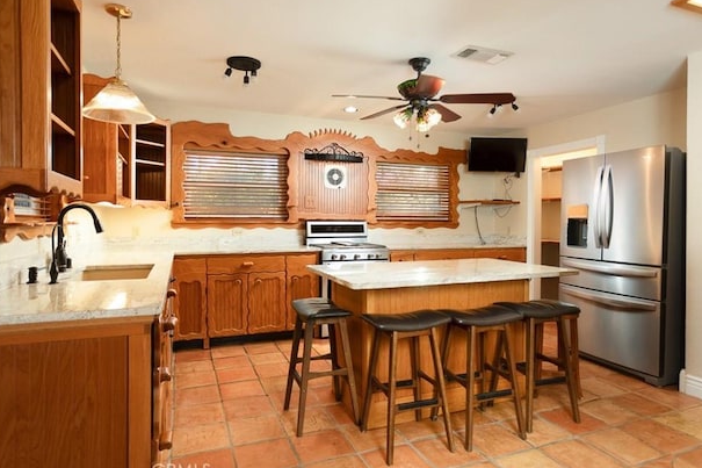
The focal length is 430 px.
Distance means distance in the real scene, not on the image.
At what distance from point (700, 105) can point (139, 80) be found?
4.27 metres

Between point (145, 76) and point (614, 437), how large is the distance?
13.6ft

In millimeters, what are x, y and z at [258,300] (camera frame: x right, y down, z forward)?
(-911, 650, 4188)

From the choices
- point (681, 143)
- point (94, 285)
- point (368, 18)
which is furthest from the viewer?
point (681, 143)

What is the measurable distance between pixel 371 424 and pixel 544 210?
4.79 meters

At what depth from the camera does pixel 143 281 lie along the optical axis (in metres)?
2.14

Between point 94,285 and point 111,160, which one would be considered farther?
point 111,160

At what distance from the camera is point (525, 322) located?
2582 mm

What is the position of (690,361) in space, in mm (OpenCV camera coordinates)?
(2403, 902, 2992)

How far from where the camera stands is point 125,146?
137 inches

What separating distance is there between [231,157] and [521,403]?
365 centimetres

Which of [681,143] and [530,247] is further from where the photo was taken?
[530,247]

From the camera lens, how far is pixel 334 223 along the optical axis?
4946mm

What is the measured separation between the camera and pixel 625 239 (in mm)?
3309

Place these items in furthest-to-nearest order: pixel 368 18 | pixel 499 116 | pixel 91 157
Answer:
pixel 499 116 → pixel 91 157 → pixel 368 18

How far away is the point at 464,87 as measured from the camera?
3.67 m

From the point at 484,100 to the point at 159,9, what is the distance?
2.05 meters

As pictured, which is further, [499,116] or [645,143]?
[499,116]

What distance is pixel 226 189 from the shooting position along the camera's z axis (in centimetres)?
465

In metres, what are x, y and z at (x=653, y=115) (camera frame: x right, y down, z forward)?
(2.75, -1.08, 3.84)

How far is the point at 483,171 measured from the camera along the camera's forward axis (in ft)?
17.8

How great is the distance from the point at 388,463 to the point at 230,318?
242cm

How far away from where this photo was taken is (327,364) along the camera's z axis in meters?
3.68
